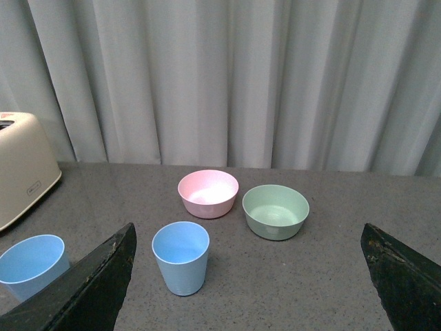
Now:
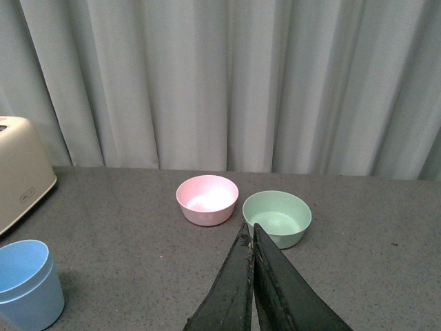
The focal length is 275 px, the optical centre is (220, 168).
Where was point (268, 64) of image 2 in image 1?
[267, 62]
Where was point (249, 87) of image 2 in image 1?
[249, 84]
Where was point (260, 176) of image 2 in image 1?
[260, 172]
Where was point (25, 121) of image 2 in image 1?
[31, 116]
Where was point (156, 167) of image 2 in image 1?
[158, 163]
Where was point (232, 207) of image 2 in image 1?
[232, 200]
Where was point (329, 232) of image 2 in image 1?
[327, 225]
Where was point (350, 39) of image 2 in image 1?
[347, 38]
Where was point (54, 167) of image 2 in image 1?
[58, 162]
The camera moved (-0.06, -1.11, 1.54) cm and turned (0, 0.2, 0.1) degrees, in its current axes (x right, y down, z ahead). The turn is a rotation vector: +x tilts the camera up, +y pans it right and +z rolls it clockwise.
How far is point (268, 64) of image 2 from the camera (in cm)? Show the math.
Same point in image 1: (267, 62)
Lens distortion: small
Corrected for the turn = (267, 62) rotated by (0, -0.2, -0.1) degrees = (266, 62)
Disparity in x = 266 - 268 = -2 px, too small to triangulate
Depth by eye ≈ 54.9 cm
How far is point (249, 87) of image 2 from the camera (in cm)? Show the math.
Same point in image 1: (249, 84)
Lens distortion: small
Corrected for the turn = (249, 84) rotated by (0, -0.2, -0.1) degrees = (248, 84)
Disparity in y = 84 - 87 = -3 px, too small to triangulate
Depth by eye ≈ 58.5 cm
